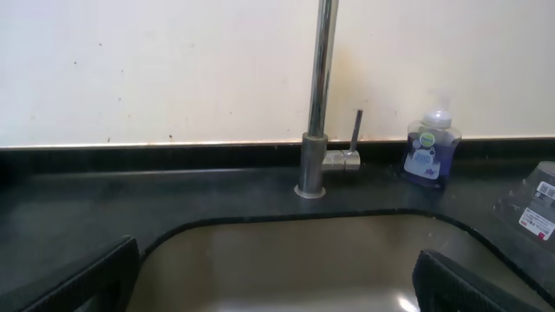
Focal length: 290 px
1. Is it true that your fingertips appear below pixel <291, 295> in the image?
No.
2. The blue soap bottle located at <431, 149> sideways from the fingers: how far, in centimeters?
It comes to 24.1 cm to the right.
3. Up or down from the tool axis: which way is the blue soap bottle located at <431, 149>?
Move the gripper down.
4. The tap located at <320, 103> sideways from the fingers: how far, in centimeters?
It comes to 5.3 cm to the right.
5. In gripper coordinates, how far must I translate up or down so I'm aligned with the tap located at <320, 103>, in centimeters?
Move 3.8 cm down.
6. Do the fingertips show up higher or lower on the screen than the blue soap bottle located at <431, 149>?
In the image, the fingertips appear lower than the blue soap bottle located at <431, 149>.
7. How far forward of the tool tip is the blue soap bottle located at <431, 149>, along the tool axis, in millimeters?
About 340 mm along the axis.
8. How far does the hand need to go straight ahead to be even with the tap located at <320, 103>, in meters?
Approximately 0.299 m.
